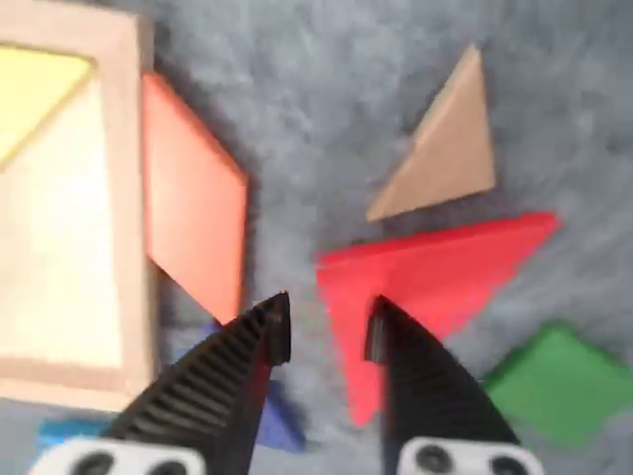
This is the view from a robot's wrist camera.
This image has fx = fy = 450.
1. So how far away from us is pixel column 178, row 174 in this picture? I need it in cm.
12.1cm.
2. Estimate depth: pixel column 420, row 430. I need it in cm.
8.0cm.
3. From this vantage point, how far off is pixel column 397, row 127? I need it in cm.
12.1cm.
